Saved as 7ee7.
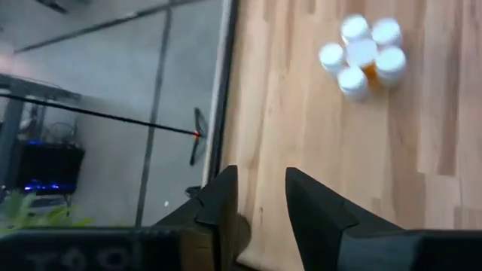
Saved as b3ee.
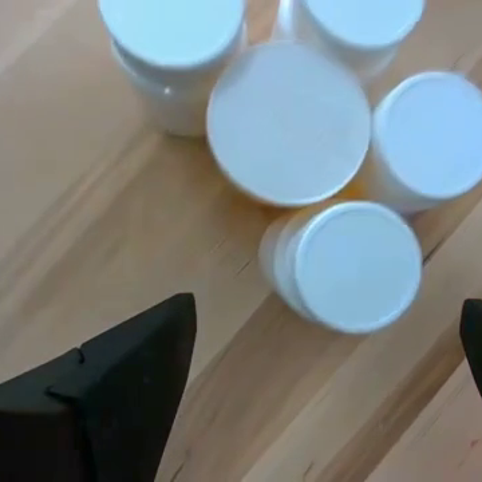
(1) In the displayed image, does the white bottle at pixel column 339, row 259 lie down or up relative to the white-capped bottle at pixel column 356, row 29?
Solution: down
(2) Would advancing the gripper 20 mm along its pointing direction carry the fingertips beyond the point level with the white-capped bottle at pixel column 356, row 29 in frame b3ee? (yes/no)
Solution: No
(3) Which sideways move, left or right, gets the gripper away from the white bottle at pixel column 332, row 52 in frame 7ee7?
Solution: left
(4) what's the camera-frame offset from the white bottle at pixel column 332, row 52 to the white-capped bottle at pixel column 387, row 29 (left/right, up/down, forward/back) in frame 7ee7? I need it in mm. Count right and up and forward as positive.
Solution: (65, 20, -37)
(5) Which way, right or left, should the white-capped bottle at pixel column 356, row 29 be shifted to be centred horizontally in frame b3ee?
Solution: left
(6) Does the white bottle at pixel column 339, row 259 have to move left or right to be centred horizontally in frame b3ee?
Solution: left
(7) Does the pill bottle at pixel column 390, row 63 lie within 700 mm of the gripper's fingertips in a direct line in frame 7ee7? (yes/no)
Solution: Yes
